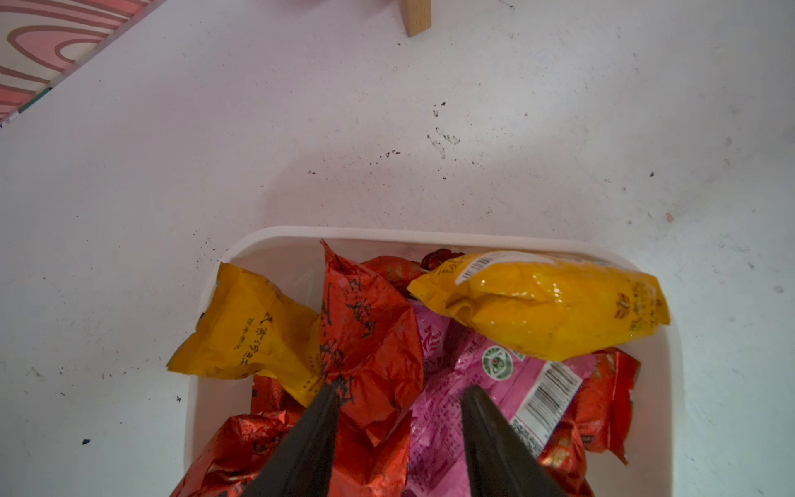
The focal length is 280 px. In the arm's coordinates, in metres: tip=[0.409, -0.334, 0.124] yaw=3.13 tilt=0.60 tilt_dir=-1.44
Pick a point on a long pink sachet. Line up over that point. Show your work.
Long pink sachet: at (500, 374)
Where the gripper would land: (404, 376)
Offset right in the image ≈ 0.043 m
Offset up in the image ≈ -0.002 m
Image right, in the arm's axes = (cos(yaw), sin(yaw)) = (cos(3.13), sin(3.13)) = (-1.000, 0.012)
Image up, in the arm's axes = (-sin(yaw), cos(yaw)) = (-0.012, -1.000)
Move = offset right * image right + offset up * image up = 0.043 * (-1.000, 0.012) + (-0.002) * (-0.012, -1.000) = (-0.043, 0.003) m
New position = tip + move = (0.409, -0.334) + (-0.043, 0.003) = (0.366, -0.331) m
Length of the move = sqrt((-0.043)^2 + 0.003^2) = 0.043 m
Lined up before the move (within 0.02 m)? 0.043 >= 0.02, so no
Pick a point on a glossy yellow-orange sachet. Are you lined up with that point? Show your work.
Glossy yellow-orange sachet: at (538, 309)
Where the gripper would land: (404, 376)
Offset right in the image ≈ 0.050 m
Offset up in the image ≈ 0.029 m
Image right, in the arm's axes = (cos(yaw), sin(yaw)) = (cos(3.13), sin(3.13)) = (-1.000, 0.012)
Image up, in the arm's axes = (-sin(yaw), cos(yaw)) = (-0.012, -1.000)
Move = offset right * image right + offset up * image up = 0.050 * (-1.000, 0.012) + 0.029 * (-0.012, -1.000) = (-0.050, -0.028) m
New position = tip + move = (0.409, -0.334) + (-0.050, -0.028) = (0.359, -0.362) m
Length of the move = sqrt((-0.050)^2 + (-0.028)^2) = 0.057 m
Lined up (within 0.02 m)? 0.057 >= 0.02, so no
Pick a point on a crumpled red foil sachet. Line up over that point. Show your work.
Crumpled red foil sachet: at (370, 336)
Where the gripper would land: (404, 376)
Offset right in the image ≈ -0.015 m
Offset up in the image ≈ 0.016 m
Image right, in the arm's axes = (cos(yaw), sin(yaw)) = (cos(3.13), sin(3.13)) = (-1.000, 0.012)
Image up, in the arm's axes = (-sin(yaw), cos(yaw)) = (-0.012, -1.000)
Move = offset right * image right + offset up * image up = -0.015 * (-1.000, 0.012) + 0.016 * (-0.012, -1.000) = (0.015, -0.016) m
New position = tip + move = (0.409, -0.334) + (0.015, -0.016) = (0.424, -0.350) m
Length of the move = sqrt(0.015^2 + (-0.016)^2) = 0.022 m
Lined up before the move (within 0.02 m)? 0.022 >= 0.02, so no
